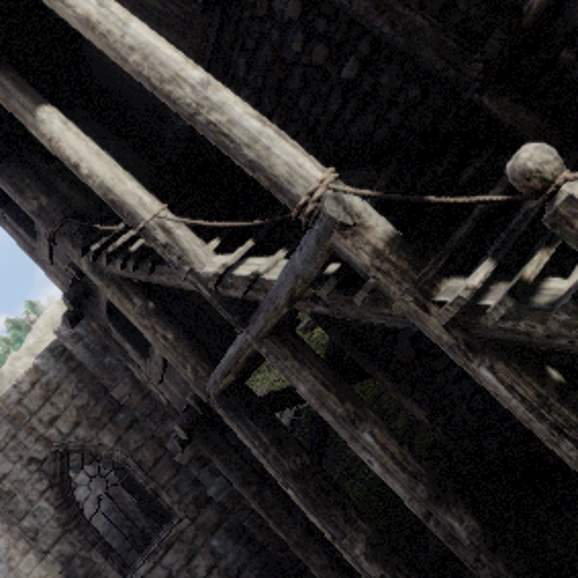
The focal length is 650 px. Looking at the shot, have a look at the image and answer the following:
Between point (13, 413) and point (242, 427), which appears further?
point (13, 413)

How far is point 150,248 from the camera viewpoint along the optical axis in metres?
8.00

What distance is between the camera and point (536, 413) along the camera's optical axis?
4986 mm

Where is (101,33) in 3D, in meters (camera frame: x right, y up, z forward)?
(-1.67, 2.27, 5.40)

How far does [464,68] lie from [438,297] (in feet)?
6.83

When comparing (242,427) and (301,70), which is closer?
(301,70)

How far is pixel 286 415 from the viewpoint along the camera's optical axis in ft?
73.9

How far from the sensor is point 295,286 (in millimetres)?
5927

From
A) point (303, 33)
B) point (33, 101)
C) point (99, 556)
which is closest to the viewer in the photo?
point (303, 33)

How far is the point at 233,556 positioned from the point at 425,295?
1156cm

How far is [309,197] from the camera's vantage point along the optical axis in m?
5.06

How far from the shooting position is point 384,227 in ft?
16.7

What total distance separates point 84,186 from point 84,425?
19.5ft

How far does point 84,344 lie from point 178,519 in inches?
174

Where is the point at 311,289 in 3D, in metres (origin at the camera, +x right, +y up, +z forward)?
(0.16, 0.03, 5.91)

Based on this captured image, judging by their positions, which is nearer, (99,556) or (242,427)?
(242,427)

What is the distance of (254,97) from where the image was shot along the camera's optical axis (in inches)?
319

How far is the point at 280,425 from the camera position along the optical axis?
9.15 m

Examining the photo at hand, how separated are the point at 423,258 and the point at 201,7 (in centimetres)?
403

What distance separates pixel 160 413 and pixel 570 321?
11735 mm

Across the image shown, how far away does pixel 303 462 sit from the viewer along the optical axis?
8996mm

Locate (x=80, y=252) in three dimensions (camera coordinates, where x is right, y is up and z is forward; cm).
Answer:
(-302, 55, 906)

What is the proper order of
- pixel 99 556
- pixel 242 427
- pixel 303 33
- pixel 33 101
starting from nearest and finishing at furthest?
pixel 303 33 < pixel 33 101 < pixel 242 427 < pixel 99 556
